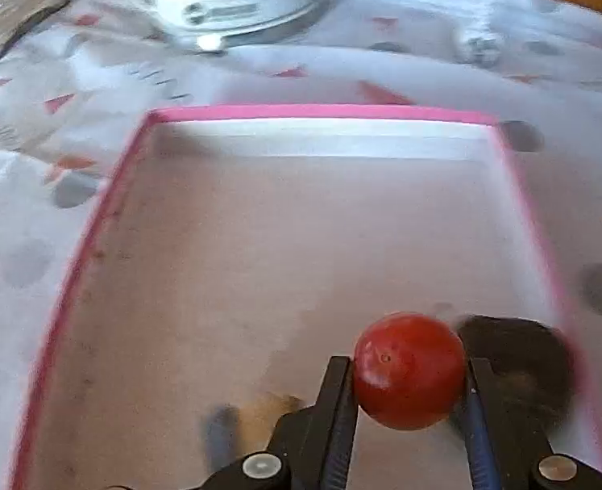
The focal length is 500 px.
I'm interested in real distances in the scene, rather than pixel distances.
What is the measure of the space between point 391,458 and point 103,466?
0.10 meters

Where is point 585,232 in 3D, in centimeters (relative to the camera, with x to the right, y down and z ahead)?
(14.2, -0.6, 21.9)

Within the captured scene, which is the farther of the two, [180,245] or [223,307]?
[180,245]

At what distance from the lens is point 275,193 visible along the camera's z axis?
24.2 cm

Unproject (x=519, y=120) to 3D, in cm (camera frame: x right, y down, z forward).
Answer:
(13.3, -7.8, 27.8)

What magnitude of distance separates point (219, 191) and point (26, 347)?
12.1 cm

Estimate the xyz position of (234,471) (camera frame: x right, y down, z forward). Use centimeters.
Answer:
(-1.3, 3.8, 7.8)

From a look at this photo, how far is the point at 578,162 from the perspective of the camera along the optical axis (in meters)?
0.26

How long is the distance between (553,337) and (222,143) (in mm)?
187

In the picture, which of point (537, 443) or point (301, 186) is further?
point (301, 186)

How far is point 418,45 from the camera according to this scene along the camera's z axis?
350 millimetres

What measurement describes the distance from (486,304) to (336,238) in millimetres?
72

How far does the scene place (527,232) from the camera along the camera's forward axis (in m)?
0.19

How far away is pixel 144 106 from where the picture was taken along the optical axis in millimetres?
301

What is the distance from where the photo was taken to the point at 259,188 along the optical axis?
0.805 ft

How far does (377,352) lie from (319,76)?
0.24m

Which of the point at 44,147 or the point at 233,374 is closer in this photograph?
the point at 233,374

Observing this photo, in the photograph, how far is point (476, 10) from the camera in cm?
38.8

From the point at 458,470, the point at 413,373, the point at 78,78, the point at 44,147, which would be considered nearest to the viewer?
the point at 413,373

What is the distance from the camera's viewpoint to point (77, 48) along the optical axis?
0.37 metres

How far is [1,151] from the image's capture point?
0.29 meters

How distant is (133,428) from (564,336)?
0.16 meters

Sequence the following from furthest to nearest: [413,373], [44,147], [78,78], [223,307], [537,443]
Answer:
[78,78] → [44,147] → [223,307] → [413,373] → [537,443]
